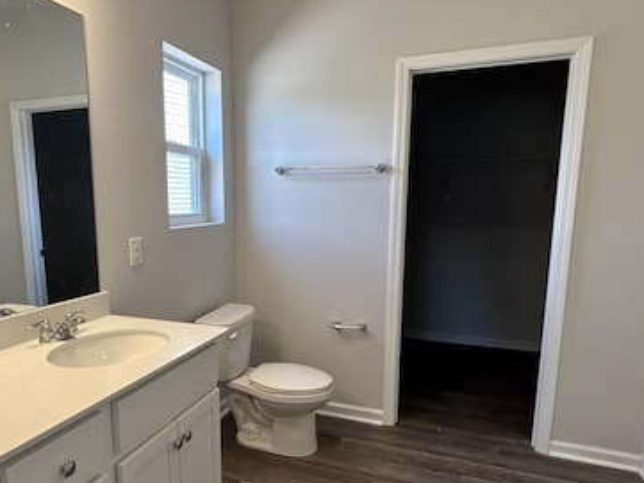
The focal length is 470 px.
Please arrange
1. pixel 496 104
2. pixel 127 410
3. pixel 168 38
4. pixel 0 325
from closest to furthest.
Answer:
pixel 127 410, pixel 0 325, pixel 168 38, pixel 496 104

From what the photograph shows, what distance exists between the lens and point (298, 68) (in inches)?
106

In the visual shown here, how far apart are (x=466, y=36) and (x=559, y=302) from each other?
53.3 inches

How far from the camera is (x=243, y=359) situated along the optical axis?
8.19 feet

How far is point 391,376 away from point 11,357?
198cm

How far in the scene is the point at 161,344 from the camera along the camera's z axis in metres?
1.55

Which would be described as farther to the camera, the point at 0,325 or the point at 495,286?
the point at 495,286

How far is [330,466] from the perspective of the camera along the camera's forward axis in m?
2.27

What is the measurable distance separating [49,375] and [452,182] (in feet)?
12.1

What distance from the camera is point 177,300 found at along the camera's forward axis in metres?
2.27

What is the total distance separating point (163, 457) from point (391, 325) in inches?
63.9

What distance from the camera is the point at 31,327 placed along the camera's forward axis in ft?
4.71

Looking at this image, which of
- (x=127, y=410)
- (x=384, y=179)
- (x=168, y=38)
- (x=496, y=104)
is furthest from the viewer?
(x=496, y=104)

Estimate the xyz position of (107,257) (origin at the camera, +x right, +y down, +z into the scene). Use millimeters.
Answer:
(-866, 68, 1795)

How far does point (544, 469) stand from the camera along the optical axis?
2.37m

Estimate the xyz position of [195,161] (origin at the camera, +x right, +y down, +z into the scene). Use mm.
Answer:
(-732, -444, 2635)

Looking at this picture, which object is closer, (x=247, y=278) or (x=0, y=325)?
(x=0, y=325)

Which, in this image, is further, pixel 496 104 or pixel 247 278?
pixel 496 104

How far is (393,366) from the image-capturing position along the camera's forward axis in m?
2.70

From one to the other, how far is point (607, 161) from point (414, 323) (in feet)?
7.97

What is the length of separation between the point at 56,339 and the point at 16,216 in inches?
16.7

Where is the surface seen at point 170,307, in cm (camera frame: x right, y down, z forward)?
(-75, 33, 221)

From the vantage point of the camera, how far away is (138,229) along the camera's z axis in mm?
1974
